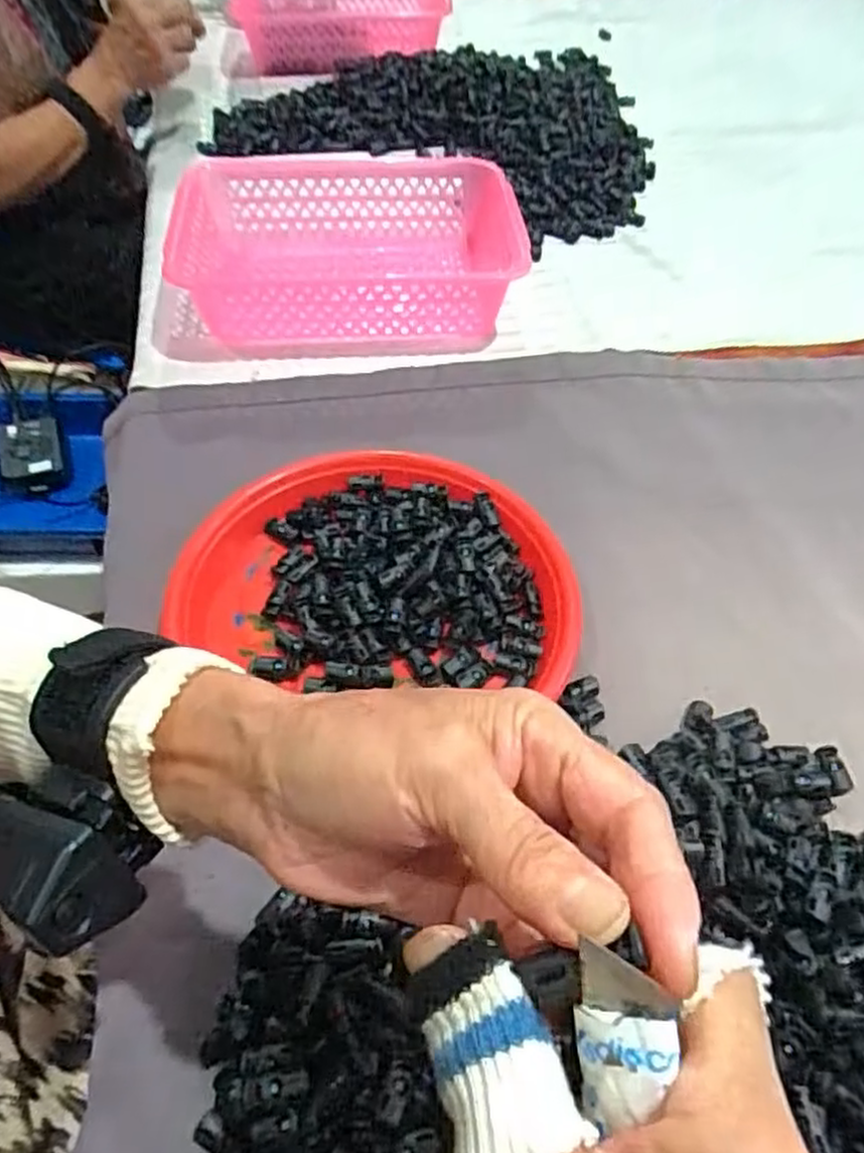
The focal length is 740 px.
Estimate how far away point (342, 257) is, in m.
0.677
